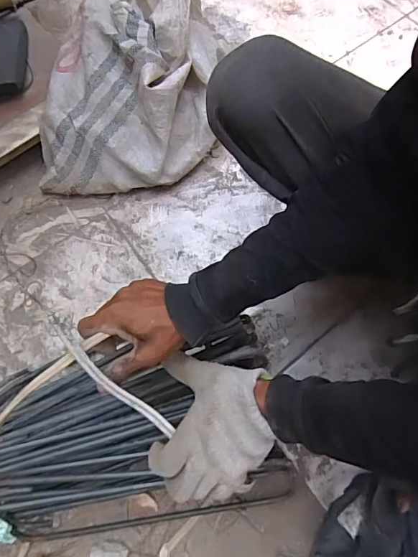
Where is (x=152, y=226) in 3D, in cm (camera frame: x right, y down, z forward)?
(-9.8, -9.7, 72.4)

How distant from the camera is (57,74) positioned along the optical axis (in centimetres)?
67.6

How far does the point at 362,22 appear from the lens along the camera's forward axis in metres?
0.817

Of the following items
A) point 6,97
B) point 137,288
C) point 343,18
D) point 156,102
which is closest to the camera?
point 137,288

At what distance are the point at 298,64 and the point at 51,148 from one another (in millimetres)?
493

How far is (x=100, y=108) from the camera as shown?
656 mm

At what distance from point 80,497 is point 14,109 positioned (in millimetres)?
608

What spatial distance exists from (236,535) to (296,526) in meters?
0.081

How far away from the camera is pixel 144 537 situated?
60.6 centimetres

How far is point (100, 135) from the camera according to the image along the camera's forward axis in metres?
0.665

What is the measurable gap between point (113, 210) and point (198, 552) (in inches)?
20.46

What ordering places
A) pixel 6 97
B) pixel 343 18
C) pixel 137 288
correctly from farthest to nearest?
1. pixel 343 18
2. pixel 6 97
3. pixel 137 288

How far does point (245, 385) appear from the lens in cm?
43.9

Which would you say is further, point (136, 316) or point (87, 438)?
point (87, 438)

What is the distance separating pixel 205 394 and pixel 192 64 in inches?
19.99

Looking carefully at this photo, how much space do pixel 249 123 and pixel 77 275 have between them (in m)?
0.453

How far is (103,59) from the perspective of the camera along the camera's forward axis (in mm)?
636

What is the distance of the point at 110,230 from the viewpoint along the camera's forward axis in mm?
728

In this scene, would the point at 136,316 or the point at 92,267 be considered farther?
the point at 92,267

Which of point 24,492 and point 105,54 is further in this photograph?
point 105,54

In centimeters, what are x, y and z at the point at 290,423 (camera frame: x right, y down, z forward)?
(7.9, 13.4, 41.6)

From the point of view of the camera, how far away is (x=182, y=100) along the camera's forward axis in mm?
682

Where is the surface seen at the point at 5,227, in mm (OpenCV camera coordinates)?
(-355, -96, 735)
